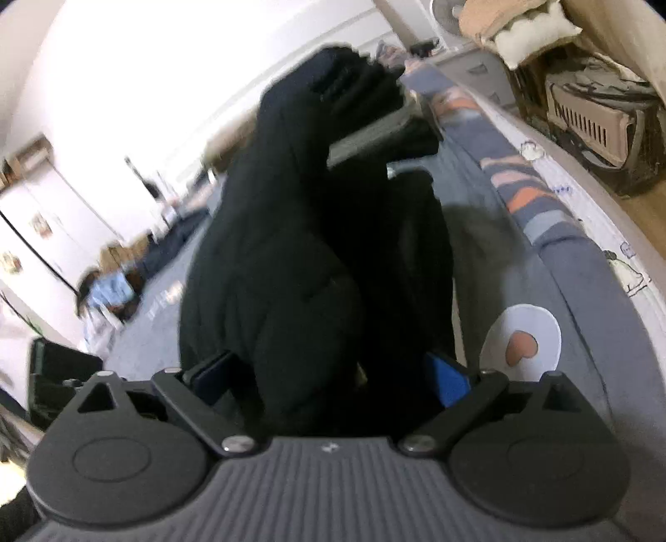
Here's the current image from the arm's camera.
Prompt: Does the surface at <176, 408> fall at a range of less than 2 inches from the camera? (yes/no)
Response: No.

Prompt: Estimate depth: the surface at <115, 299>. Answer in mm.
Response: 890 millimetres.

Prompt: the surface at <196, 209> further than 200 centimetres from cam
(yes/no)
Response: No.

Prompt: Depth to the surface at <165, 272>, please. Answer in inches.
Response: 36.6 inches.

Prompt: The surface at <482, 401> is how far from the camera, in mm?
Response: 70 millimetres.

